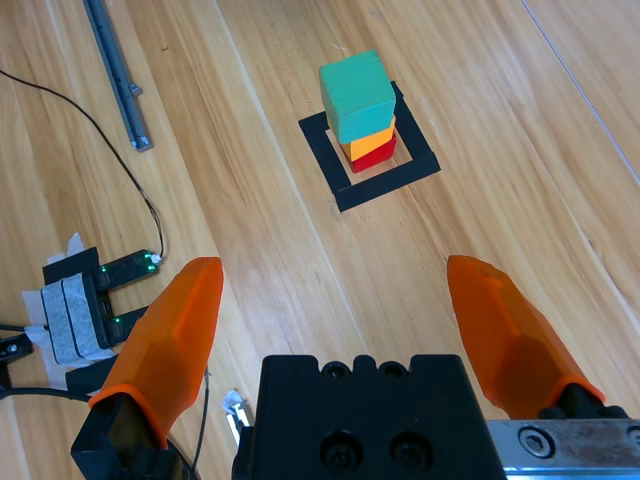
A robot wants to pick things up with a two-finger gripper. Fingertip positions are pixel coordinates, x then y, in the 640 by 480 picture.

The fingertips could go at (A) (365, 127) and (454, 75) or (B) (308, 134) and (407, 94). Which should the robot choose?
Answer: B

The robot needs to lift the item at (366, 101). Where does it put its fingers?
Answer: [[312, 119], [399, 94]]

